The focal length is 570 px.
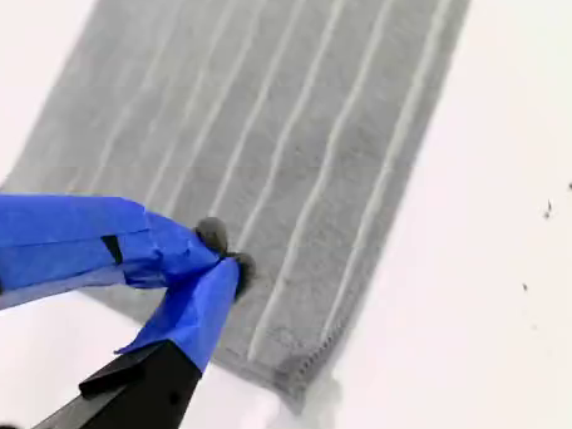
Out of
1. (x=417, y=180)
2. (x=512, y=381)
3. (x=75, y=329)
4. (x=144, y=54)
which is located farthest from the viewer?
(x=144, y=54)

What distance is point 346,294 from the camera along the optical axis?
18.3 cm

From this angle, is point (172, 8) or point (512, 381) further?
point (172, 8)

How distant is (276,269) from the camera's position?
0.204 meters

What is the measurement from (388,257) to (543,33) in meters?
0.085

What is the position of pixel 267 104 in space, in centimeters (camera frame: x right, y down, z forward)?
(-0.8, -4.8, 24.6)

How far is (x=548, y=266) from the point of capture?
15.1 centimetres

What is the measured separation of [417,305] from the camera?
16.8cm

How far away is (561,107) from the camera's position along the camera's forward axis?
0.544 ft

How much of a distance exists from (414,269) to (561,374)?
1.89 inches

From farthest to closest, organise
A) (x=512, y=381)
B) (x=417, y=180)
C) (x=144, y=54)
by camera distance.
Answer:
1. (x=144, y=54)
2. (x=417, y=180)
3. (x=512, y=381)

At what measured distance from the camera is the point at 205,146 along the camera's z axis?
0.262 m

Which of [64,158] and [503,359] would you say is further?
[64,158]

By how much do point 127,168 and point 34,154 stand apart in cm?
11.8

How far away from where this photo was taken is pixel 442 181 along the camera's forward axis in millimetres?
179

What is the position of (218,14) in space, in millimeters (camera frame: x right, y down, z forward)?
(-36, -107, 303)

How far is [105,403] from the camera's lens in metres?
0.086

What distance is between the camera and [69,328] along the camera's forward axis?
0.860 feet

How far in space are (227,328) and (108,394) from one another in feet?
0.385

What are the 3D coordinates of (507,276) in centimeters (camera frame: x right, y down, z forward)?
(6.0, 1.7, 15.6)

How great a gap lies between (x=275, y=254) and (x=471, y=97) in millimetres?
85

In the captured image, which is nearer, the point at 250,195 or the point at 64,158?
the point at 250,195

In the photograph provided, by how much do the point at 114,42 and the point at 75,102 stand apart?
0.048 m
